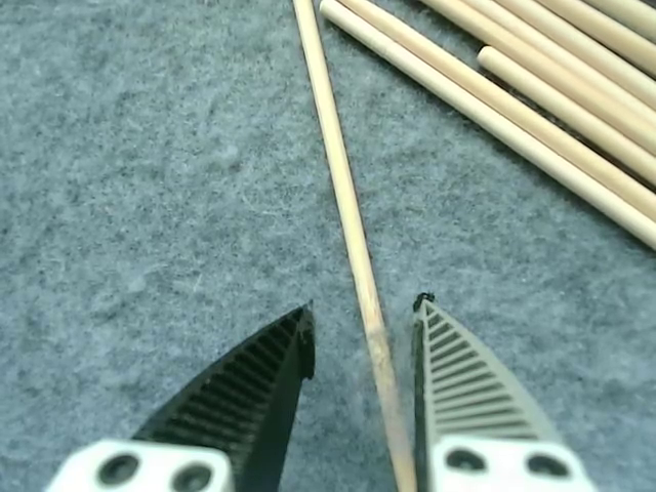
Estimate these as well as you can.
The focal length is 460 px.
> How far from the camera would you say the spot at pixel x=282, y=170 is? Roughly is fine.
From the viewpoint of this photo, the spot at pixel x=282, y=170 is 6 in away.
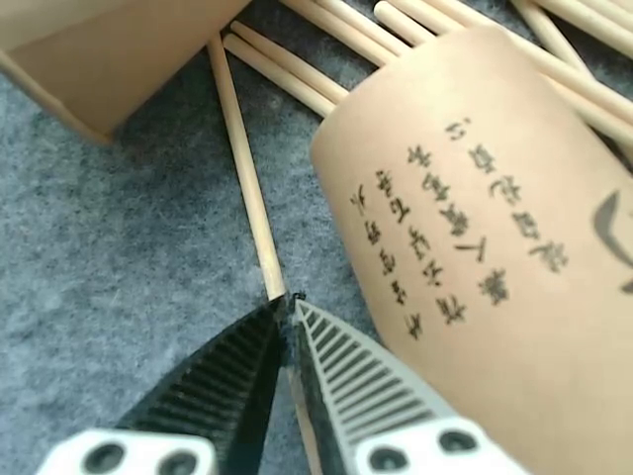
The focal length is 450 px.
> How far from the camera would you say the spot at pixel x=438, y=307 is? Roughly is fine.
From the viewpoint of this photo, the spot at pixel x=438, y=307 is 3 in away.
